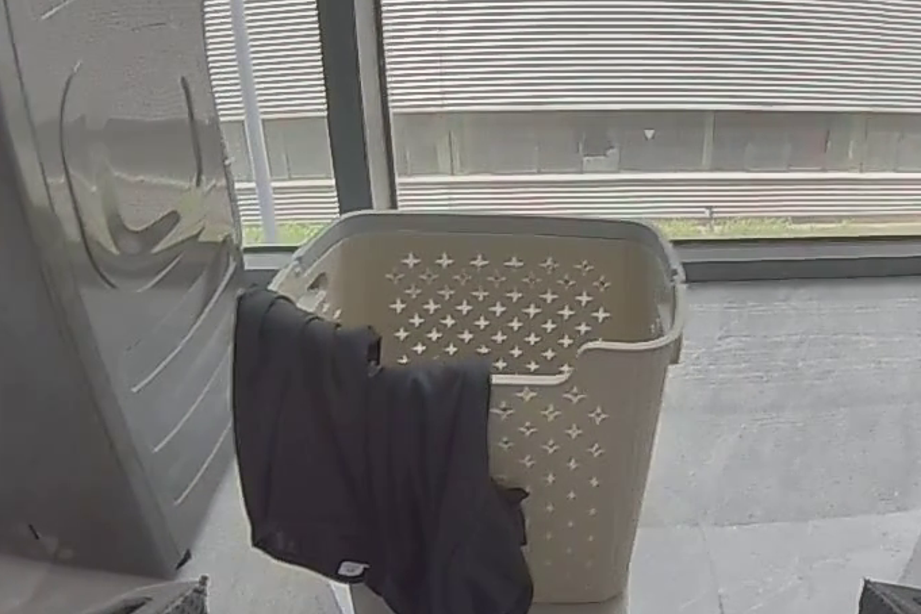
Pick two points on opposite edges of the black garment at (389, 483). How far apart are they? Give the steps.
Physical size ≈ 26.8 cm
Opposite edges: (233, 433), (526, 528)
Apparent size = √((526 - 233)² + (528 - 433)²) = 308 px
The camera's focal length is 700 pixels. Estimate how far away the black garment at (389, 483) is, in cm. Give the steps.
Distance = focal length · physical size / apparent size = 700 · 26.8 / 308 = 60.9 cm
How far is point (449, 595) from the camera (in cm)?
56.0
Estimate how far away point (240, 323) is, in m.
0.57
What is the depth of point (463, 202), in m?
1.36
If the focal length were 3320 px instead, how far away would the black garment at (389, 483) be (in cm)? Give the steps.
Distance = focal length · physical size / apparent size = 3320 · 26.8 / 308 = 288.9 cm
